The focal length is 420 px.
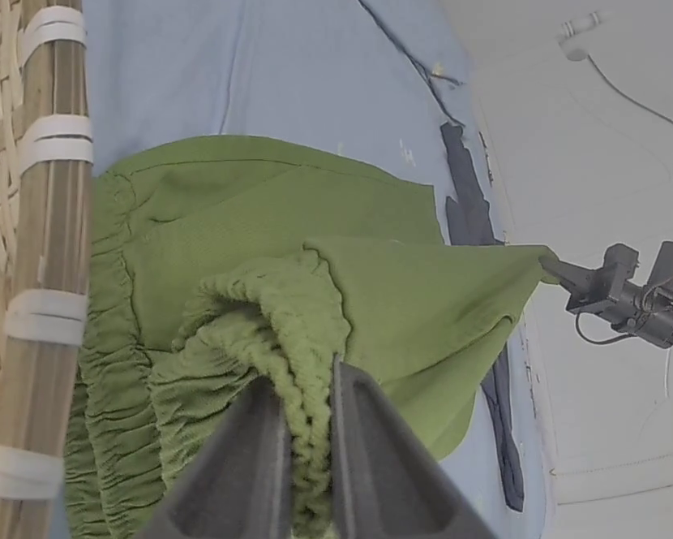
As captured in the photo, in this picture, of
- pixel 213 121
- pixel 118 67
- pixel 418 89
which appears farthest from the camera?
pixel 418 89

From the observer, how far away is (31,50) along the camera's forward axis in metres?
0.064

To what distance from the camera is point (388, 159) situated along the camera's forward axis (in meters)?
0.472

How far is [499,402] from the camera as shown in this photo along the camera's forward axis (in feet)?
2.083

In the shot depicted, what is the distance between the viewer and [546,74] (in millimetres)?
1215

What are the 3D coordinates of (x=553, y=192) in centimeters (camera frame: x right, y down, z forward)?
(63.1, -19.6, 113.8)

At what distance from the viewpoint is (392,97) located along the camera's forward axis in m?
0.553

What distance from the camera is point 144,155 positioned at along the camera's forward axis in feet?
0.541

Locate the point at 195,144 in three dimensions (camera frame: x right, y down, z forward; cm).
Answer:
(-6.8, -5.8, 19.0)

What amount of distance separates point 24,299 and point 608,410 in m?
1.203

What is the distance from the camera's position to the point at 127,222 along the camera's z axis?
156 mm

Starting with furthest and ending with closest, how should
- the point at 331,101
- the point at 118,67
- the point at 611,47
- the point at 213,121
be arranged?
the point at 611,47, the point at 331,101, the point at 213,121, the point at 118,67

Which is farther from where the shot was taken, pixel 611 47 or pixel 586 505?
pixel 611 47

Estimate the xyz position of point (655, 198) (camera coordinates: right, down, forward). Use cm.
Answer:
(86.3, -14.3, 97.9)

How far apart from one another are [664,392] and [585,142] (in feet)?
2.336

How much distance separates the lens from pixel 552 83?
119.7 centimetres

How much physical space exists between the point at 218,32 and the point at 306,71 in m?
0.116

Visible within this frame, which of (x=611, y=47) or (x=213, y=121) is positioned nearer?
(x=213, y=121)

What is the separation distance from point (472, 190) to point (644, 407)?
717 mm

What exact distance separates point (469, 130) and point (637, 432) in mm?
847

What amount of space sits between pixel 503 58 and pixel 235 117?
141.1 centimetres

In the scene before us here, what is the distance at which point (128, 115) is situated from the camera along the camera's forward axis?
16.8 cm

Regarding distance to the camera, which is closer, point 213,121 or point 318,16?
point 213,121
